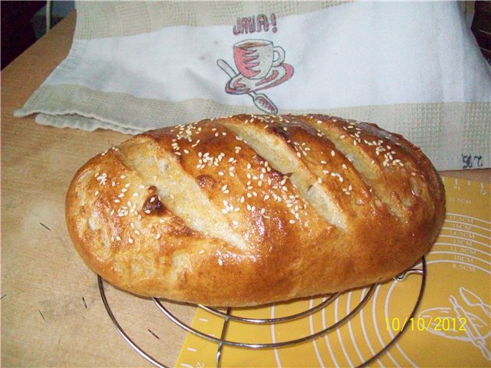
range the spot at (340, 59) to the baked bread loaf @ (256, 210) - 26.7 cm
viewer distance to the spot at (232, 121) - 57.5 cm
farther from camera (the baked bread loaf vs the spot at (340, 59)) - The spot at (340, 59)
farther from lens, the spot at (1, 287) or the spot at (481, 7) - The spot at (481, 7)
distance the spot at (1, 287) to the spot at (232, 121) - 24.1 cm
